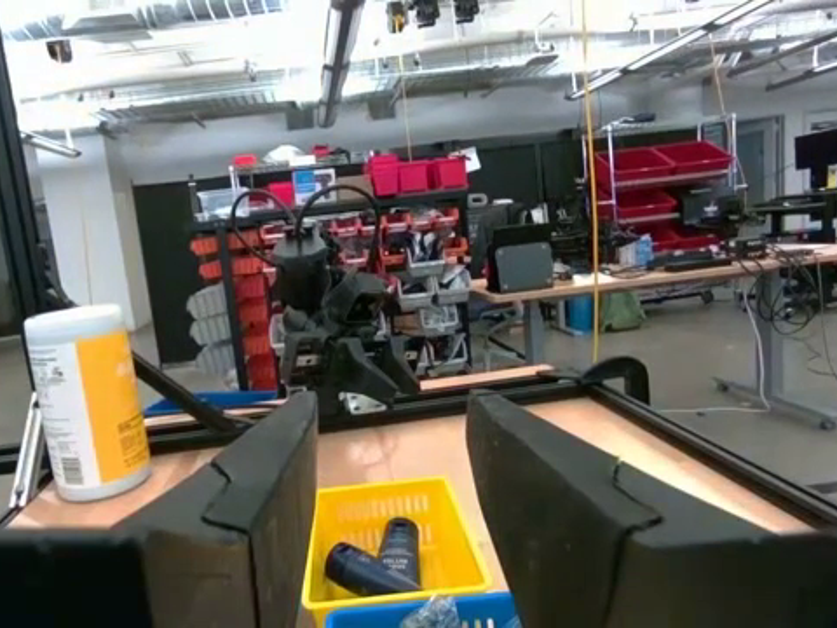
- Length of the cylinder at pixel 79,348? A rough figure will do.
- ~21 centimeters
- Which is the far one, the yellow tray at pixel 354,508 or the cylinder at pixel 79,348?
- the cylinder
